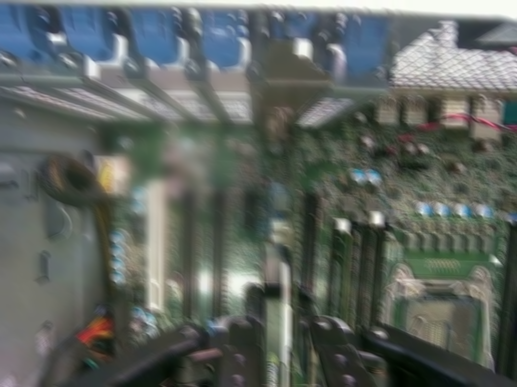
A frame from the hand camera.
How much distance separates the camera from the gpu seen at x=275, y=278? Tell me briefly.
It's roughly 138 mm from the lens.
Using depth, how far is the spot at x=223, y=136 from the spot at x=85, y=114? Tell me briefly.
Roughly 82 mm.
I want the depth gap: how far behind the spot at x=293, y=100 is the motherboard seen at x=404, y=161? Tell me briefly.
86 mm behind.
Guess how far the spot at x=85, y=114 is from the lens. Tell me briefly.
179 mm.
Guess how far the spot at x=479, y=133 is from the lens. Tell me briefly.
Its depth is about 184 mm.
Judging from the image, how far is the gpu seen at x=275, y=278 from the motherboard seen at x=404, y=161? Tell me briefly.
~133 mm
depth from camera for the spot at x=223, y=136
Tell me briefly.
Close to 213 mm.
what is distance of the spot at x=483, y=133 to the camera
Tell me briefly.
Estimated at 184 mm.
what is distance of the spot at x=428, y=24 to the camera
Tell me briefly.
96 mm from the camera.
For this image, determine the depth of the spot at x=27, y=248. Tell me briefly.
149 mm or so.
